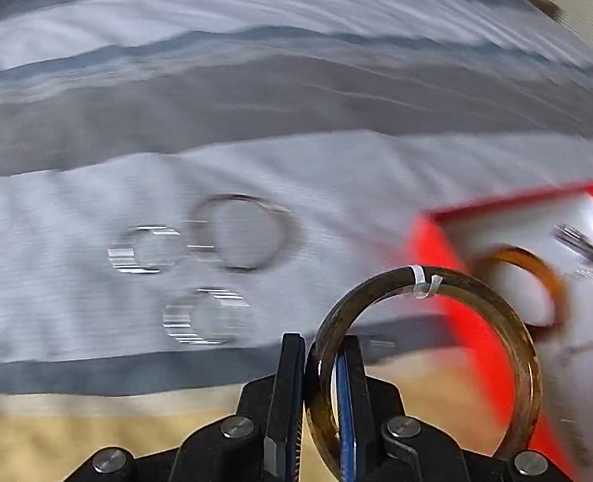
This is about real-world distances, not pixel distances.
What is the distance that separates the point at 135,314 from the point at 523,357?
0.21m

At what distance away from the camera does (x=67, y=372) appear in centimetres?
20.8

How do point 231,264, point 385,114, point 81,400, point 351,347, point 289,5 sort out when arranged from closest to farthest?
point 351,347
point 81,400
point 231,264
point 385,114
point 289,5

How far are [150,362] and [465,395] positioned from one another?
181 millimetres

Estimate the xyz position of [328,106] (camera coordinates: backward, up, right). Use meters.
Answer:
(-0.384, 0.130, 0.031)

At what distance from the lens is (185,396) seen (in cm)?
20.8

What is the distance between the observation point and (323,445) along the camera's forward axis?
10.3 cm

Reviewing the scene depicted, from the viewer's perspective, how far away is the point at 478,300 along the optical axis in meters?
0.12

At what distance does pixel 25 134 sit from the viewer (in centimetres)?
35.4

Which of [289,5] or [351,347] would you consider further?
[289,5]

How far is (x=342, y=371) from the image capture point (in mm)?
102

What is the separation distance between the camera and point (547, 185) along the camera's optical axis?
34.0 centimetres

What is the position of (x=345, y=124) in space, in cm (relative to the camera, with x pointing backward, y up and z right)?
(-36.6, 10.7, 4.4)

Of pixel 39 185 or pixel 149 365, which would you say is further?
pixel 39 185

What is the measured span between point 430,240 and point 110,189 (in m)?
0.24

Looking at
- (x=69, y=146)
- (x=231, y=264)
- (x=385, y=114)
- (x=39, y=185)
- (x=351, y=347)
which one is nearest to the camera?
(x=351, y=347)

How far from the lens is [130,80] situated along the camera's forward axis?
420 millimetres

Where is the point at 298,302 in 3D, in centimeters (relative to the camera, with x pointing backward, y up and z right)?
(-24.7, -3.7, 0.1)

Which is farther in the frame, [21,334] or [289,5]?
[289,5]

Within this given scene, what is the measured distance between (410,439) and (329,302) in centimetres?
17.3

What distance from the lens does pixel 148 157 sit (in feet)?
1.07

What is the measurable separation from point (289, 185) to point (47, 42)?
51.4 centimetres

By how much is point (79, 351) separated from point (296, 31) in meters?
0.48
